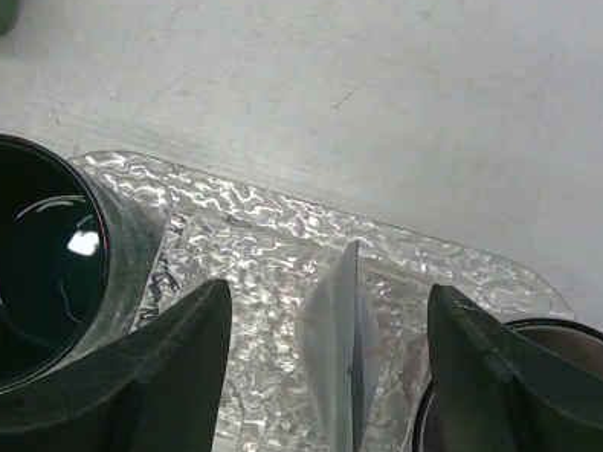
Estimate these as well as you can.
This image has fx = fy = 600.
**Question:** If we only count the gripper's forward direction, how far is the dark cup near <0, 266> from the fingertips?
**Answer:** 3.2 inches

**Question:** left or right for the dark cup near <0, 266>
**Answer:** left

